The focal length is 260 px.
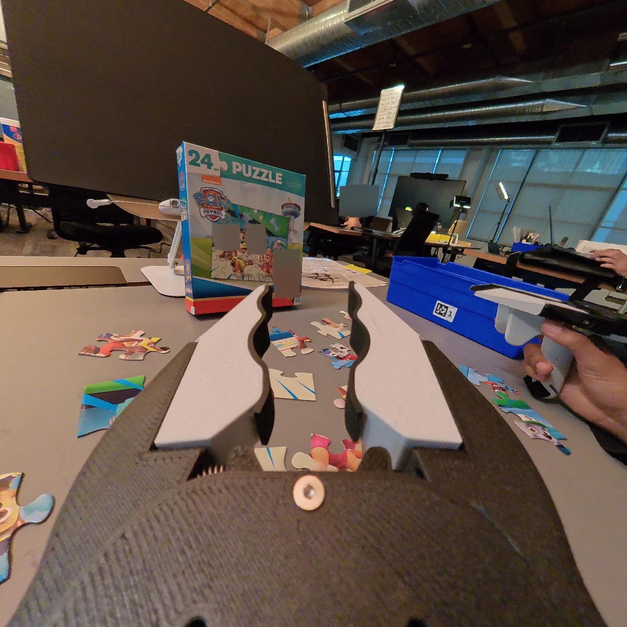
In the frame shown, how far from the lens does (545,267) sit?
1.351 metres

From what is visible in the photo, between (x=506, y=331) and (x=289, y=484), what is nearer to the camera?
(x=289, y=484)

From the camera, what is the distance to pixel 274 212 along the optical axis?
1.314ft

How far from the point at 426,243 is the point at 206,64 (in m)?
3.700

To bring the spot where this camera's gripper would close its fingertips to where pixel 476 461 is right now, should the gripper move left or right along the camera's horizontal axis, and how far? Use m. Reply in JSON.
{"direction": "right", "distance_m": 0.036}

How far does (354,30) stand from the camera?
2.703 meters

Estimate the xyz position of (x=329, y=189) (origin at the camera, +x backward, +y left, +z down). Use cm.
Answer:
(-55.4, -3.5, -26.1)

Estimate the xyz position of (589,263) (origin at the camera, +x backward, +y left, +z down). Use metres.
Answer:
(-1.248, -1.309, -0.238)

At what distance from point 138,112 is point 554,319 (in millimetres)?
551

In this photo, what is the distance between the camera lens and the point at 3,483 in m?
0.147

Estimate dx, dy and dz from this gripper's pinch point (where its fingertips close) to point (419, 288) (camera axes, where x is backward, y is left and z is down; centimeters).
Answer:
(-38.8, -21.7, -3.6)

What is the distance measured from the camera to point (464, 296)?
18.72 inches

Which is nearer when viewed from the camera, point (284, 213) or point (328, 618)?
point (328, 618)

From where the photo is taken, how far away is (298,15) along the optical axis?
3.785 m

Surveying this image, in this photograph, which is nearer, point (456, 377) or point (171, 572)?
point (171, 572)

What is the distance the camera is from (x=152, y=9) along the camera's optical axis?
0.347 metres

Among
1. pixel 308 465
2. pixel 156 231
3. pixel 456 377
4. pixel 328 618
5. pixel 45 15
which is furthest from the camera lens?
pixel 156 231

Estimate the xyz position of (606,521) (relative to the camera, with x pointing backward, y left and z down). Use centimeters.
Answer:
(-19.5, -21.8, 15.4)

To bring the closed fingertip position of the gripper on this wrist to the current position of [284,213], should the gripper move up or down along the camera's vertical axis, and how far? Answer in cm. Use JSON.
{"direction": "up", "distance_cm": 14.1}

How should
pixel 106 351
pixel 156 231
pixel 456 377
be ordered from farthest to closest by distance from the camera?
pixel 156 231, pixel 106 351, pixel 456 377

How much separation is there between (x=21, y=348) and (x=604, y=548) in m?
0.493

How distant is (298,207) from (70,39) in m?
0.315

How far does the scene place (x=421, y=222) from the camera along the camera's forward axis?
2.357m

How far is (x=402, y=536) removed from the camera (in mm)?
45

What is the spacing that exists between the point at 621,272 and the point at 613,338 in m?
1.379

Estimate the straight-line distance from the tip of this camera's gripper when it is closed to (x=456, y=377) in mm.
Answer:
91

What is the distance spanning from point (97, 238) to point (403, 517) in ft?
7.254
